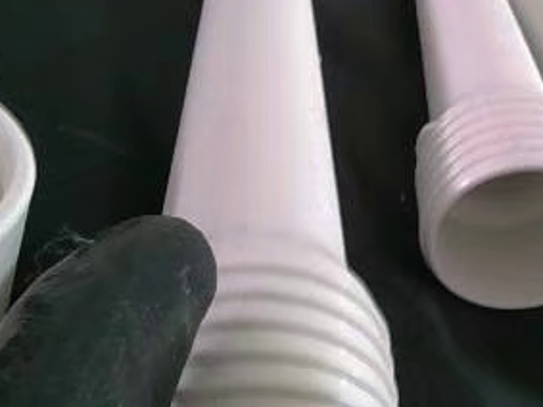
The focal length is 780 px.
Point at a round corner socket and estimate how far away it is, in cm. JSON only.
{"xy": [482, 173], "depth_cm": 20.0}
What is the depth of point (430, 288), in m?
0.217
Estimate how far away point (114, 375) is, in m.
0.069
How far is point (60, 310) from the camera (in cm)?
7.2
